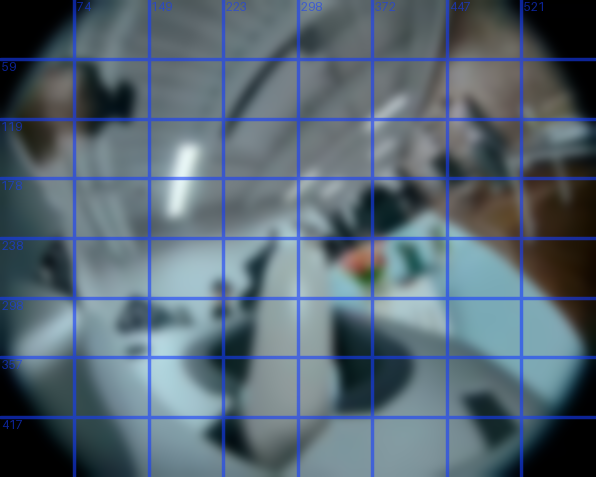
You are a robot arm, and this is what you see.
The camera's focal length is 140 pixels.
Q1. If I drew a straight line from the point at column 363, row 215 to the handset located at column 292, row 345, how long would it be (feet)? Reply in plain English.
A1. Straight line: 5.0 ft.

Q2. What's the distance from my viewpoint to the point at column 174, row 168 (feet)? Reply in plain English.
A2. Estimated at 3.6 ft.

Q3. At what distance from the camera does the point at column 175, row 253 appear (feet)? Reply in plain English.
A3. Looks like 6.9 ft.

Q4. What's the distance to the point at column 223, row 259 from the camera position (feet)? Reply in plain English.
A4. About 8.8 ft from the camera.

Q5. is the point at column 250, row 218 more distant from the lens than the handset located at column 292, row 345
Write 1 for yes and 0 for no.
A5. 1

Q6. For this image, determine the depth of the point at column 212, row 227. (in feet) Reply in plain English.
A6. Looks like 9.2 ft.

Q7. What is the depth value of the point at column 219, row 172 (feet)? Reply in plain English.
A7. 7.5 ft.

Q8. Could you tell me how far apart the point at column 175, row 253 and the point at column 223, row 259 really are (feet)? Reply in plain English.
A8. It's about 3.1 ft.

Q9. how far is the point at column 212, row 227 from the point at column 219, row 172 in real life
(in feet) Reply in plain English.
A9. Around 3.9 ft, point to point.

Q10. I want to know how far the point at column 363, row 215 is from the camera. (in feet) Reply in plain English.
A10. That's 4.6 ft.

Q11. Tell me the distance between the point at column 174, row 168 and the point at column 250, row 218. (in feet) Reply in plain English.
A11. 8.2 ft

